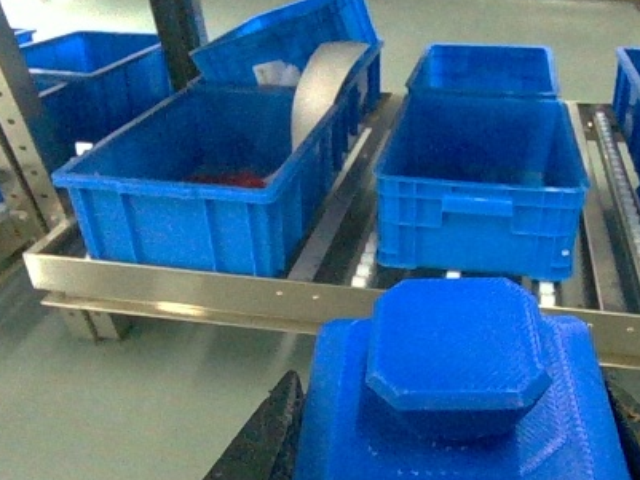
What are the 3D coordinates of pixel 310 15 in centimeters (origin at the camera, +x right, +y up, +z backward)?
(-1.7, 45.3, -130.8)

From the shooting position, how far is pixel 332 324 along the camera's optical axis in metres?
0.099

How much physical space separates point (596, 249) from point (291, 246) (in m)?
0.500

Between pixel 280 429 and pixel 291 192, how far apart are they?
3.149ft

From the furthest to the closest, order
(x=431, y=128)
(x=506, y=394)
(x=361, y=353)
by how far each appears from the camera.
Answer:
(x=431, y=128)
(x=361, y=353)
(x=506, y=394)

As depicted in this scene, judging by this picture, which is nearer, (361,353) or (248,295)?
(361,353)

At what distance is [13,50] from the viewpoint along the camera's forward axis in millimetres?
1065

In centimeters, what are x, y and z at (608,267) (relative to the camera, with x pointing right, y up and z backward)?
(45.1, -4.2, -95.8)

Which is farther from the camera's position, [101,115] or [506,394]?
[101,115]

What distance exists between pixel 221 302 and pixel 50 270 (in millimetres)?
295

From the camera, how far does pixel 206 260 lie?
3.350 ft

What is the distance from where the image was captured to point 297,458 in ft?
0.255

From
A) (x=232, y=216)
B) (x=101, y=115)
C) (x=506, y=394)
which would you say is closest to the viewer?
(x=506, y=394)

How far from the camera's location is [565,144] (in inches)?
42.48

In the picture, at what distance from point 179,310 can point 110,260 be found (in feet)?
0.443

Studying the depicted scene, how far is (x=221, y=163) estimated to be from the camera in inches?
57.31

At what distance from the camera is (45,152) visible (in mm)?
1153

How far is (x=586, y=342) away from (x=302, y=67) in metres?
1.337

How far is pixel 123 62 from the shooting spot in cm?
156.2

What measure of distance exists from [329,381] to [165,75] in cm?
171.6

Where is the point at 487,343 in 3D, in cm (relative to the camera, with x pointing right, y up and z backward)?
(1.9, -1.2, -7.2)

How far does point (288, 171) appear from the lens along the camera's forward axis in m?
0.985
